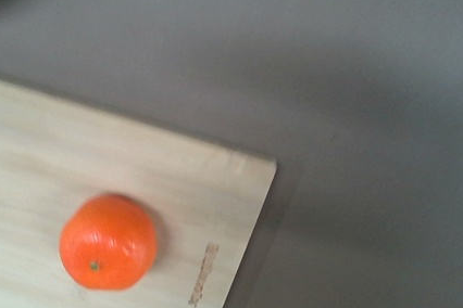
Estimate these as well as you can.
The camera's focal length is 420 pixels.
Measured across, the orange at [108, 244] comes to 0.08 m.
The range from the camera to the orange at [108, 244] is 0.31 m.
